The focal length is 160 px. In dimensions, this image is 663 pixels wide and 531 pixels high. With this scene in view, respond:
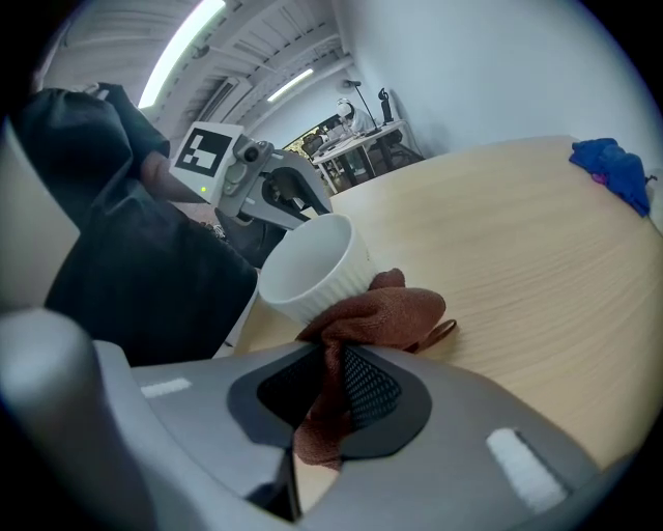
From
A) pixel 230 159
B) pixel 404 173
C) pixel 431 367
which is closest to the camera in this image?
pixel 431 367

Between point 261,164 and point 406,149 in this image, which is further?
point 406,149

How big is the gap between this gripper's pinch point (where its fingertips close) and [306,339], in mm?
13

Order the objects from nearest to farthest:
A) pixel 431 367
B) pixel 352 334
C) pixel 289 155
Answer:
pixel 431 367, pixel 352 334, pixel 289 155

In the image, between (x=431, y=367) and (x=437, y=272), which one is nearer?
(x=431, y=367)

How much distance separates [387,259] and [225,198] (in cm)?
21.8

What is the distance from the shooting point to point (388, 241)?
22.6cm

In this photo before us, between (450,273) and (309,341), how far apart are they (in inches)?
6.18

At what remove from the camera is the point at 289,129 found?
3.109 metres

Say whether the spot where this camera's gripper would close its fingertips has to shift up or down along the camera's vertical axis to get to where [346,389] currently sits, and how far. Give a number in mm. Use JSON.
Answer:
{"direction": "down", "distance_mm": 39}

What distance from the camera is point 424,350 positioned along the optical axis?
0.395 ft

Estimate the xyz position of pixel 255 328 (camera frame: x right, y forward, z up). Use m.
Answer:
(-0.139, 0.249, -0.117)

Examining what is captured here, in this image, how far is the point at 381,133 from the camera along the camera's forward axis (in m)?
0.993

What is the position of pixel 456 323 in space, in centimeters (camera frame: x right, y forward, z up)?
(11.0, 11.4, -5.5)

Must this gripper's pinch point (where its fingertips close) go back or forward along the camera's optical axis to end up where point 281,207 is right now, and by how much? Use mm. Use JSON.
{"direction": "forward", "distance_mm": 61}

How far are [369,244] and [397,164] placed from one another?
100.36 inches

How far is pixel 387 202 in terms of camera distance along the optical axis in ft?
0.968

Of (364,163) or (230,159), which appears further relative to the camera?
(364,163)

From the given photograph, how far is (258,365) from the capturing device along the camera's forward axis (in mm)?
63

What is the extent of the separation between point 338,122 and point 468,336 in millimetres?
3905

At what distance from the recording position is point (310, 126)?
2976mm

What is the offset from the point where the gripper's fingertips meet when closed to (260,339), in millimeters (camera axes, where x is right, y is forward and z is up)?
(-111, 118, -72)

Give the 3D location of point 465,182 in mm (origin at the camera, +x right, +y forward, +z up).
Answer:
(243, 218, 148)

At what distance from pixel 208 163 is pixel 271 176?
73mm

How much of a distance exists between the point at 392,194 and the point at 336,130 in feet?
9.920

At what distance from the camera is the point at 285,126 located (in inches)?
121.16

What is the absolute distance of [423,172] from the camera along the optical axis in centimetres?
30.6
